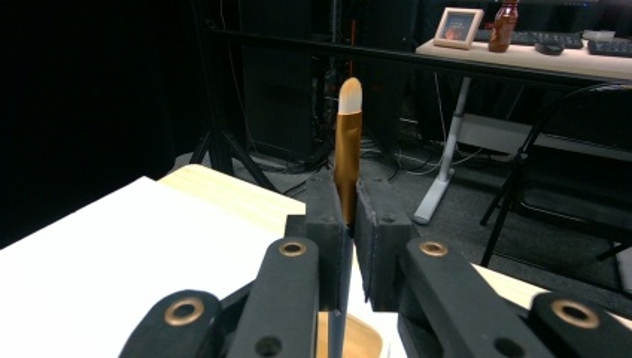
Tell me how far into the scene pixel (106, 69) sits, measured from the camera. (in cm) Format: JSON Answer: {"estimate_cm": 117.6}
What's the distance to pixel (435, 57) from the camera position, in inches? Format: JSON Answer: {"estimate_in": 34.8}
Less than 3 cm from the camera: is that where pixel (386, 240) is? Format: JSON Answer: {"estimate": false}
